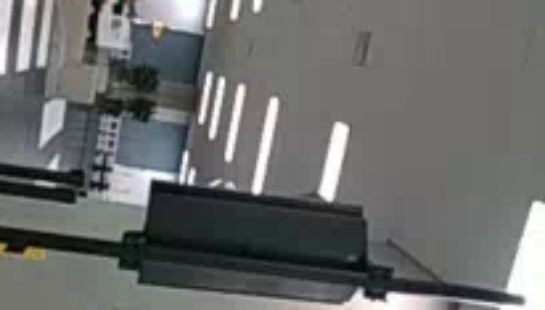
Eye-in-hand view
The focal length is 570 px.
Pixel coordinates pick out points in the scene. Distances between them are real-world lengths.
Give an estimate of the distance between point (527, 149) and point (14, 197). 220 cm
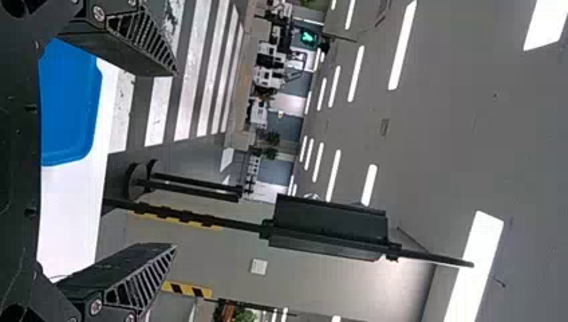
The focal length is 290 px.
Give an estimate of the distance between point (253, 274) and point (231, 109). 456 cm
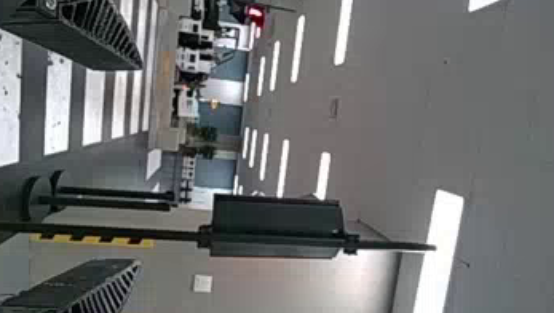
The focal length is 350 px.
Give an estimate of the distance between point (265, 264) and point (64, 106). 188 cm
